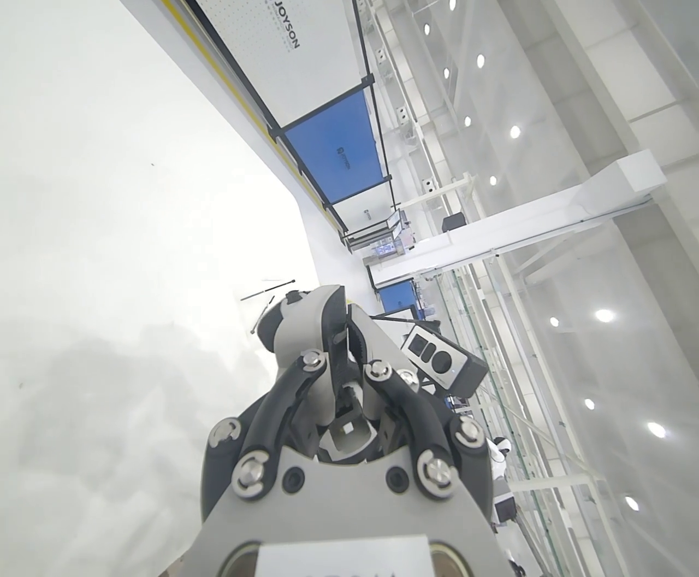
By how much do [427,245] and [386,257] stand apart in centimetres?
72.4

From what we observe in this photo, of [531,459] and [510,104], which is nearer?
[510,104]

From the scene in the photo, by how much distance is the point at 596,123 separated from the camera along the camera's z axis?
7.208 ft

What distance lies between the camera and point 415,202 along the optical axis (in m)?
4.143

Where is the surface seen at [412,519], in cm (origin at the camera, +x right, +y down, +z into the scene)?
(1.5, 4.7, 5.3)

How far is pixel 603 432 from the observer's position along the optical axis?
3.086 metres

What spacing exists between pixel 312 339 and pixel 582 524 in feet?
19.937

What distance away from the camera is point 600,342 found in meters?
2.880

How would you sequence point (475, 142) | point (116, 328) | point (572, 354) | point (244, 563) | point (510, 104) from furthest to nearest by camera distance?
point (475, 142) → point (572, 354) → point (510, 104) → point (116, 328) → point (244, 563)

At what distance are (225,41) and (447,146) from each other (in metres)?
3.835

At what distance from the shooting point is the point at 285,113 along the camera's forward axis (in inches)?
80.24

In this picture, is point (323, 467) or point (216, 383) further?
point (216, 383)

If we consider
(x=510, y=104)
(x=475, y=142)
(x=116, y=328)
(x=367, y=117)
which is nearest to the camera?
(x=116, y=328)

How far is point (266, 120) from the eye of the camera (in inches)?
80.98

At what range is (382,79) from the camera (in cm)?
400.5

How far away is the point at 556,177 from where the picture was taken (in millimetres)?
2753

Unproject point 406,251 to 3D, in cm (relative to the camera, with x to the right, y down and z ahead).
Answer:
(92.8, -78.8, 373.4)

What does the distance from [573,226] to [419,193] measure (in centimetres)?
225.8

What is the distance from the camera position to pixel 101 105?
0.726 ft

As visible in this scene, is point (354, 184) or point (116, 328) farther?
point (354, 184)

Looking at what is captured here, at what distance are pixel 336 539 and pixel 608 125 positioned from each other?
358.0 cm

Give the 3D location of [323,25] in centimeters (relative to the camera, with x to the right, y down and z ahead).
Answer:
(-13.6, -175.0, 150.8)

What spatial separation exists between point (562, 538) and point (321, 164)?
6476mm
